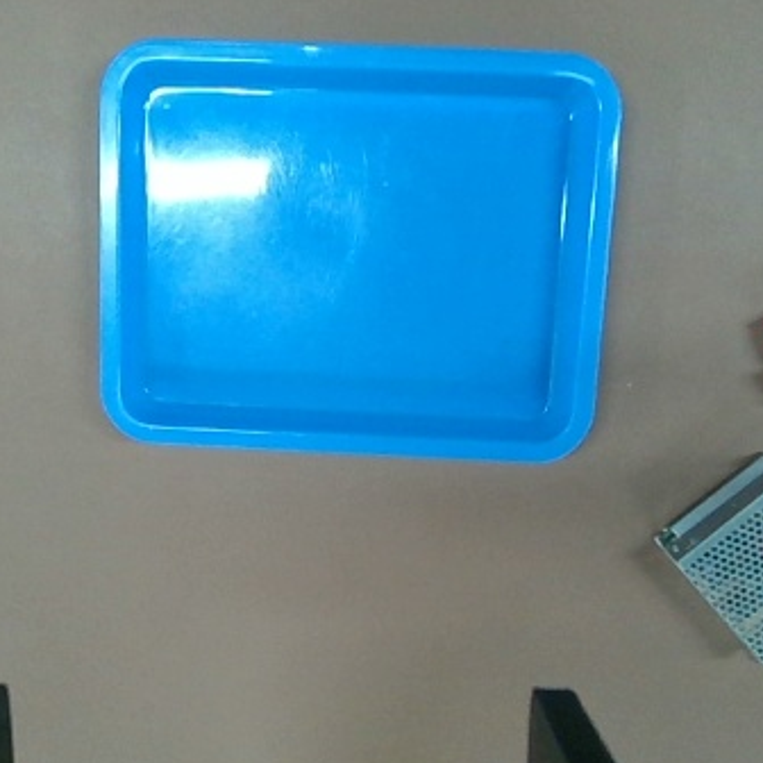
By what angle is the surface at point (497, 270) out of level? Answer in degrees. 0
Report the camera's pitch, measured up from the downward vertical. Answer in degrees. 9
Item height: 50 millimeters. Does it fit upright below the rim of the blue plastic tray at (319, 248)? no
